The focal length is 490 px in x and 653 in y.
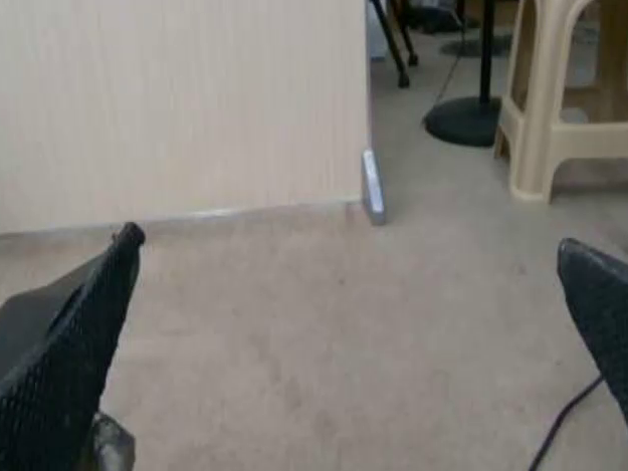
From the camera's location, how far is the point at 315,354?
84.9 cm

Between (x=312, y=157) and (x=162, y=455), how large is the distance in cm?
74.9

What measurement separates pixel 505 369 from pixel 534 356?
57mm

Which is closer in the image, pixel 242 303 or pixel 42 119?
pixel 242 303

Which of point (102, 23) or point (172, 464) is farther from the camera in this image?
point (102, 23)

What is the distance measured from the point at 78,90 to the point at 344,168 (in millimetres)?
677

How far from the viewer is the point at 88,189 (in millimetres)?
1284

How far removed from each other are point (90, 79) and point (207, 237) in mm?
402

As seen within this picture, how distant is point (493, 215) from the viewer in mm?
1217

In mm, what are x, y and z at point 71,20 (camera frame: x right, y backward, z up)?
(-570, -1168, 379)

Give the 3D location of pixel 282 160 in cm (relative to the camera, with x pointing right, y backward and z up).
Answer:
(-8.1, -129.6, 14.7)

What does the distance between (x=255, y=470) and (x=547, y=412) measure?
421mm

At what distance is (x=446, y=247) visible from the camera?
1.114 metres

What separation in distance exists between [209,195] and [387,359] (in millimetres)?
672

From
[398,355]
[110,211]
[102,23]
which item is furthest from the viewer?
[110,211]

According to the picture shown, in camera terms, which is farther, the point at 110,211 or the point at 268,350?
the point at 110,211

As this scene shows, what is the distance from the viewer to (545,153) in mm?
1228

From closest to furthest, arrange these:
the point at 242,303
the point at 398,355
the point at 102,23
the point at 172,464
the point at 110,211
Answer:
the point at 172,464, the point at 398,355, the point at 242,303, the point at 102,23, the point at 110,211

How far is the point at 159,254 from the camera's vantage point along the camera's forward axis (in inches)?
46.47

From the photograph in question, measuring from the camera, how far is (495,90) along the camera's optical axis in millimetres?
2111

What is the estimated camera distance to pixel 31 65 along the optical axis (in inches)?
46.82

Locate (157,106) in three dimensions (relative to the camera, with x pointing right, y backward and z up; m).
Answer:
(-0.391, -1.236, 0.240)

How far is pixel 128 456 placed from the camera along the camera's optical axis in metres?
0.327
